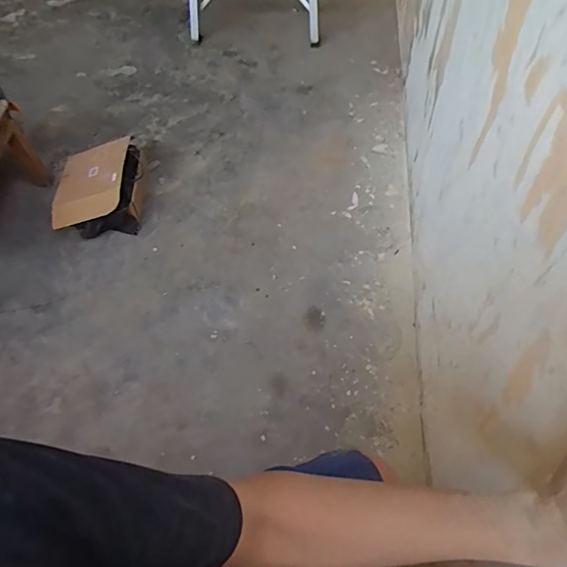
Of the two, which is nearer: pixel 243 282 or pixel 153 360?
pixel 153 360

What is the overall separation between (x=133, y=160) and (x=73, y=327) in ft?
1.97

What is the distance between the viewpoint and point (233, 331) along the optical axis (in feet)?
4.14

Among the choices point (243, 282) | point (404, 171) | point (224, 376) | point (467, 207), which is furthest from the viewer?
point (404, 171)

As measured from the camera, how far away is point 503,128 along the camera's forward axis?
67.8 cm

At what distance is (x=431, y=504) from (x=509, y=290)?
0.35 m

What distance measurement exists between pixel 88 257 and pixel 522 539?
4.646 ft

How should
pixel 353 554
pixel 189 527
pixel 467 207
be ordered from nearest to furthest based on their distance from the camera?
pixel 189 527 < pixel 353 554 < pixel 467 207

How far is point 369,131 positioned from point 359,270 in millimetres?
705

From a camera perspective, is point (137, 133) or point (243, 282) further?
point (137, 133)

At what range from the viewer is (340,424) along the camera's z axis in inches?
42.64

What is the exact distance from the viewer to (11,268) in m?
1.44

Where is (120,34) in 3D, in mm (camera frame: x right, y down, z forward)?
(-827, -1259, 2259)

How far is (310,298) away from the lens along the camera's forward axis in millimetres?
1302

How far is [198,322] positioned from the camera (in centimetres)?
127.0

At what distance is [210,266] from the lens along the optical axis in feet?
4.56

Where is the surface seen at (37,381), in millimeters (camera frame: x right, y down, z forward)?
(-650, 258, 1181)

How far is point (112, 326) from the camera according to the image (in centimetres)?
128.5

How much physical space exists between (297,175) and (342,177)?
16.3 cm

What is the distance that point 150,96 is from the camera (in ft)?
6.57

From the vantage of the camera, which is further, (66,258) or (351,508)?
(66,258)

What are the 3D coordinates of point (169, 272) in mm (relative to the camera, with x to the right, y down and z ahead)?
(-354, -34, 1386)

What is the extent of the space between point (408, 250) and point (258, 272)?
0.47m
